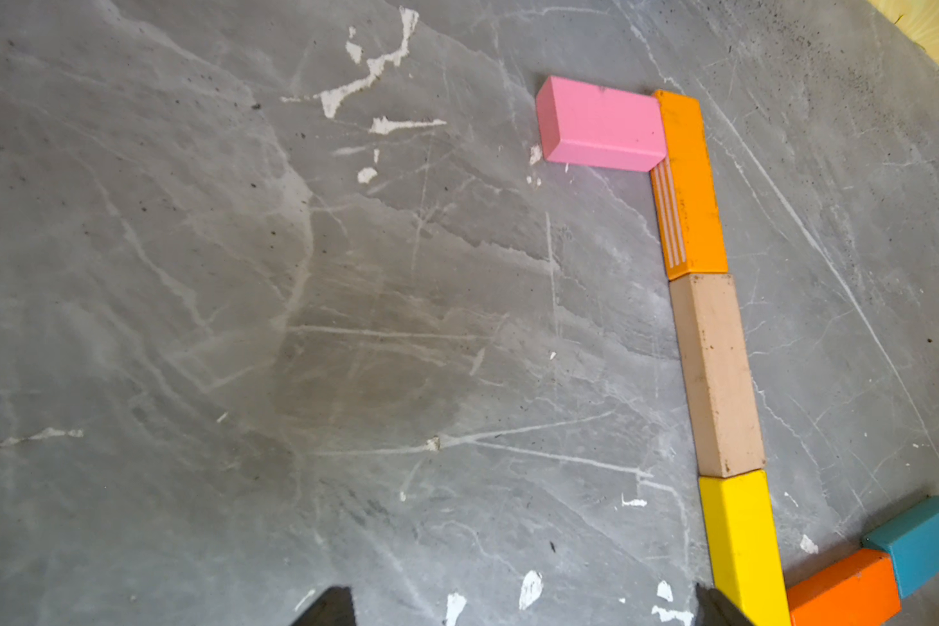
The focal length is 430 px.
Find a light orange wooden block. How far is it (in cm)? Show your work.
Location: (707, 322)
Opposite edges: (684, 379), (749, 368)
Span in the image = √((749 - 684)² + (379 - 368)²) = 66 px
Physical span ≈ 3.2 cm
Distance = focal length · physical span / span in the image = 430 · 3.2 / 66 = 20.8 cm
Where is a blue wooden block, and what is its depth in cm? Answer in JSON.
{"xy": [925, 536], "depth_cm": 25.2}
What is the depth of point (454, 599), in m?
0.15
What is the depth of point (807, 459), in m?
0.24
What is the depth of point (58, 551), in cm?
11.1
